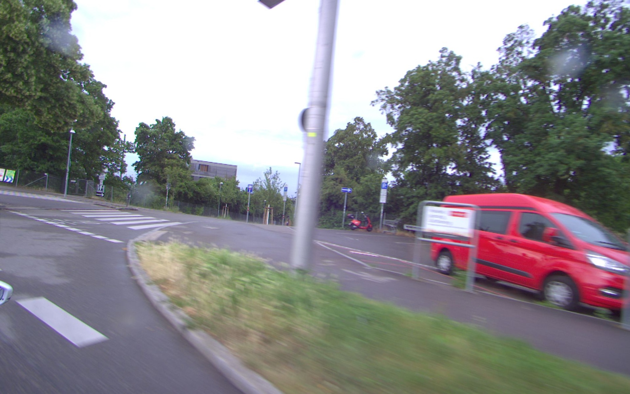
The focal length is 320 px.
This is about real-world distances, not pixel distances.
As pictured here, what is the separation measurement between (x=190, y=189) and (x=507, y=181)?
128 ft

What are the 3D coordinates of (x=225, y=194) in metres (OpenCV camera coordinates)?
(-13.40, -1.64, 47.97)

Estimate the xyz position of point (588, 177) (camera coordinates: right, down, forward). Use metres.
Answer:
(12.80, -1.27, 15.21)

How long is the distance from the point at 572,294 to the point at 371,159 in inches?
1539

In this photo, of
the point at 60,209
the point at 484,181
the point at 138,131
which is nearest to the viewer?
the point at 60,209

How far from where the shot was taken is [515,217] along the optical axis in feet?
24.6

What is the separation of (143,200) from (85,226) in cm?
3339

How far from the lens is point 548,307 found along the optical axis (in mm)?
5832

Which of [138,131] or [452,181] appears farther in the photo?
[138,131]

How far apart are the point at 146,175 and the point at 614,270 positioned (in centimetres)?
4791

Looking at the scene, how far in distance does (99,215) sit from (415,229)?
17.4m

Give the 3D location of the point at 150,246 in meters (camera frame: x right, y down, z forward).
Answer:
(-3.58, 0.84, 6.99)

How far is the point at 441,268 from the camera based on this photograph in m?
9.41

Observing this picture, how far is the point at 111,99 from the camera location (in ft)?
111

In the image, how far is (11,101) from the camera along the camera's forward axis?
1308cm

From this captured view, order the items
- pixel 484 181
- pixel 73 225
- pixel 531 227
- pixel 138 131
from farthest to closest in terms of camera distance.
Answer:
pixel 138 131
pixel 484 181
pixel 73 225
pixel 531 227

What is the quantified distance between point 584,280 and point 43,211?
17.5 m

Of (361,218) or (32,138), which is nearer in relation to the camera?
(361,218)

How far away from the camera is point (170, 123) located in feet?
154

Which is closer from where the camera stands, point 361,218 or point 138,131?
point 361,218

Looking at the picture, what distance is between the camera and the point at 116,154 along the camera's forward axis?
132 ft

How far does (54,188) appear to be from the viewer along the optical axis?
99.0 ft

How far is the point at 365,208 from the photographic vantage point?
25.5m
